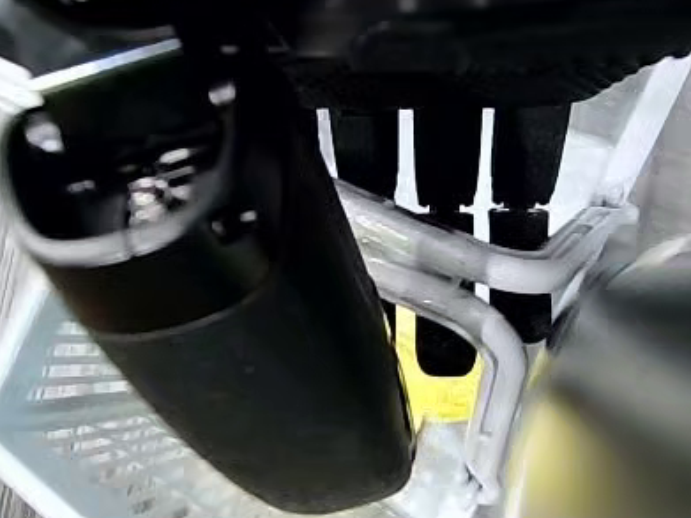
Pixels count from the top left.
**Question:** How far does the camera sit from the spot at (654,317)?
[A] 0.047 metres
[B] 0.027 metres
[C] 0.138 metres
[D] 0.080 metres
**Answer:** C

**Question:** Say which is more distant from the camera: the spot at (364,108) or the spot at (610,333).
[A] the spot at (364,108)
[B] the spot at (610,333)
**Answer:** B

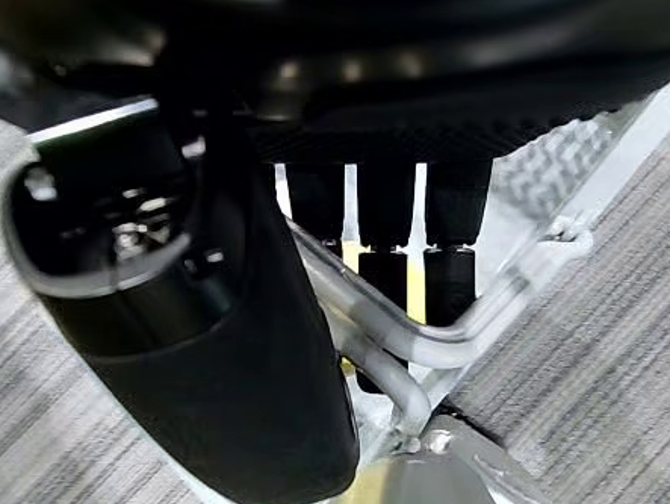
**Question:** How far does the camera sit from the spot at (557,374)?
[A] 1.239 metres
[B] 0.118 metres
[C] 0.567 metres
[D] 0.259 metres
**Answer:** C

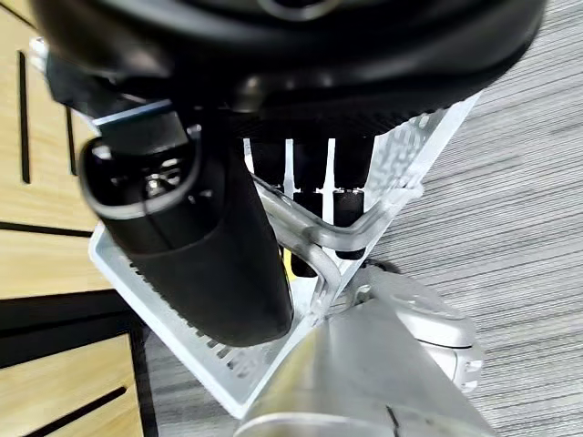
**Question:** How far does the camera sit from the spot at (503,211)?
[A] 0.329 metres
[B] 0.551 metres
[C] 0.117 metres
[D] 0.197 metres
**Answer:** B

